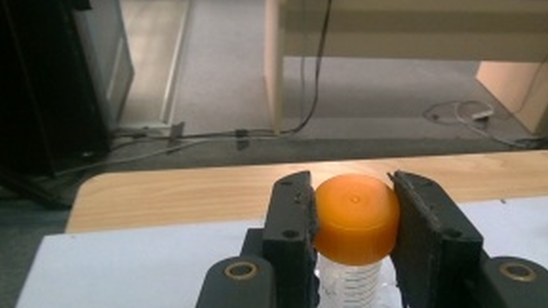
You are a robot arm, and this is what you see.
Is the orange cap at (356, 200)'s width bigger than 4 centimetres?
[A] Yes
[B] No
[B] No
